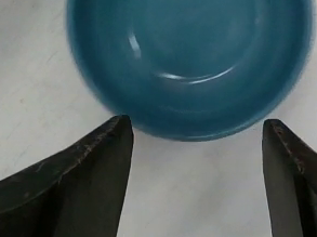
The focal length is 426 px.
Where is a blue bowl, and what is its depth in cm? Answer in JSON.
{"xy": [189, 14], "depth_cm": 23.6}
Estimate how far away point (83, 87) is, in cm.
25.0
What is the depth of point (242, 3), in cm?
23.4
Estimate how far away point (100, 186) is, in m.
0.110
